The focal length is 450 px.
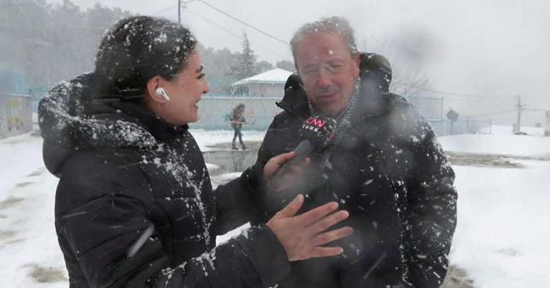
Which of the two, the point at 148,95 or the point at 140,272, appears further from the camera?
the point at 148,95

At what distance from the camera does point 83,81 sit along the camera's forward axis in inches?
61.7

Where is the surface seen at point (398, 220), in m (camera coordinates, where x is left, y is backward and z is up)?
(-0.55, -1.98, -0.34)

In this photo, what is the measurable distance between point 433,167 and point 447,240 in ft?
1.11

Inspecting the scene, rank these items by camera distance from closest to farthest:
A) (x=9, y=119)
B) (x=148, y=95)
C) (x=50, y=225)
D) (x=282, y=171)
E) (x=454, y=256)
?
(x=148, y=95) → (x=282, y=171) → (x=454, y=256) → (x=50, y=225) → (x=9, y=119)

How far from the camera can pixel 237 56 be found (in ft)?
207

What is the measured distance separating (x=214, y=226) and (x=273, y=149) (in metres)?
0.67

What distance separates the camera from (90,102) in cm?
148

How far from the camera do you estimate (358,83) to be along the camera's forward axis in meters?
2.23

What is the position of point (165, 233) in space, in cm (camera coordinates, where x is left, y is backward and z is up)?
(34, -138, -28)

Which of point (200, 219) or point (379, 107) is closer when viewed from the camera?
point (200, 219)

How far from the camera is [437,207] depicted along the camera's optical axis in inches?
81.4

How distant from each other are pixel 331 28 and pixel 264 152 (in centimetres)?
71

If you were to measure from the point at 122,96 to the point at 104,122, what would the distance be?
0.15m

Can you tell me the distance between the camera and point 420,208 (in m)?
2.08

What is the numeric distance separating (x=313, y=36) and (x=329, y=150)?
0.54 m

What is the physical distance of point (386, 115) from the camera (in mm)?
2086

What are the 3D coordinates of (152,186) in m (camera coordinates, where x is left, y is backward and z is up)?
(0.36, -1.33, -0.13)

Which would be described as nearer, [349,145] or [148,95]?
[148,95]

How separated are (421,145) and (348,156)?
0.37 m

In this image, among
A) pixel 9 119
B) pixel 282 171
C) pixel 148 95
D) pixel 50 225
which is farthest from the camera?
pixel 9 119

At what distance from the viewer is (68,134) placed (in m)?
1.31

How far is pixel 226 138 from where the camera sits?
2322 centimetres
